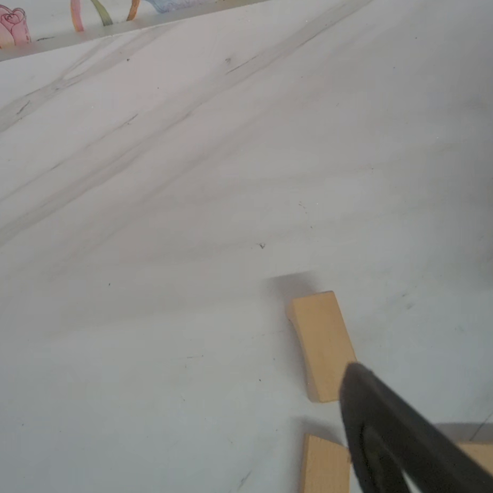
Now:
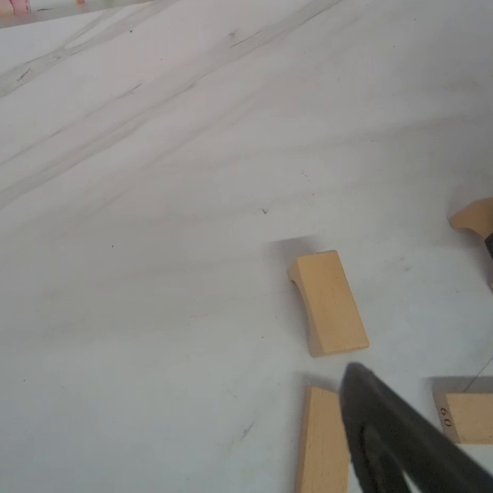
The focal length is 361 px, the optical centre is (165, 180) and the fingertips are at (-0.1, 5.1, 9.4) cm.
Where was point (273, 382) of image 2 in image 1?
[271, 428]
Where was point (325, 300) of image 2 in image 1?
[322, 345]
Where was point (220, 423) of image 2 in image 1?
[216, 471]
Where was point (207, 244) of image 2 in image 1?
[204, 281]
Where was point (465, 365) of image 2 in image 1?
[471, 411]
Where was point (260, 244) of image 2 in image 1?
[257, 281]
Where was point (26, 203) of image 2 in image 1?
[27, 239]
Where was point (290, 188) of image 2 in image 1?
[288, 221]
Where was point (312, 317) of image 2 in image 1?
[308, 361]
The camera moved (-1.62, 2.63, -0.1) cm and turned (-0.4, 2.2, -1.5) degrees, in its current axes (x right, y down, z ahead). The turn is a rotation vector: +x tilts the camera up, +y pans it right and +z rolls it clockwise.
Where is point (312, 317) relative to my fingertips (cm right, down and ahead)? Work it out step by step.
Same point in image 1: (308, 361)
Lens distortion: small
Without the rotation = (308, 361) rotated by (0.4, -2.2, 1.5) degrees = (287, 359)
Parallax in y = 359 − 317 = 42 px
Pixels from centre = 359 − 180 = 179 px
Depth = (focal length × move down − pixels from centre × move ahead) ÷ parallax = (361 × 2.63 − 179 × (-0.1)) ÷ 42 = (949.43 − (-17.9)) ÷ 42 = 967.33 ÷ 42 = 23.0 cm
Right of the camera ≈ 9.4 cm
Down from the camera ≈ 8.2 cm
From the fingertips = (right, down, depth) − fingertips = (9.4, 8.2, 23.0) − (-0.1, 5.1, 9.4) = (9.5, 3.1, 13.6) cm
Between the fingers? no
